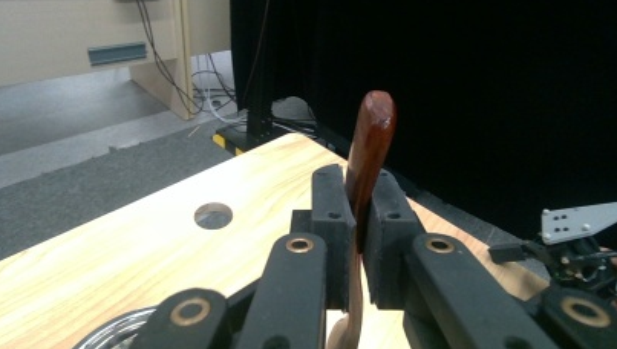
<question>From the camera, how far is the handle near (372,144) (m)? Just the number.</question>
<answer>0.08</answer>
<question>From the camera, how far is point (84,35) (m)? Just the number.</question>
<answer>1.18</answer>
<question>From the camera, how far is point (498,19) (m)? Just the number.</question>
<answer>0.90</answer>
<question>From the camera, how far is point (481,75) (m)? Just the number.</question>
<answer>0.99</answer>
<question>From the camera, how far is point (261,210) (m)? Just the number.</question>
<answer>0.46</answer>
